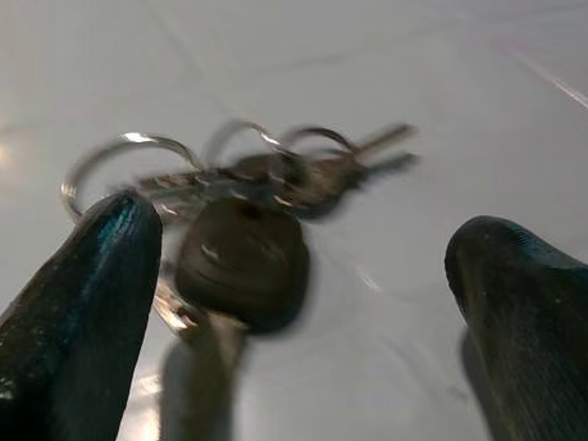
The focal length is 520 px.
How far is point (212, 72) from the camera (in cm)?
19.1
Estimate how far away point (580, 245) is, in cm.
13.6
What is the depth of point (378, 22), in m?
0.213
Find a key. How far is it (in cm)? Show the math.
Location: (244, 263)
Edges: (187, 232), (306, 290)
Size in the image = √((306 - 187)² + (290 - 232)²) = 132 px
True size ≈ 3.5 cm
Distance = focal length · true size / size in the image = 520 · 3.5 / 132 = 13.8 cm
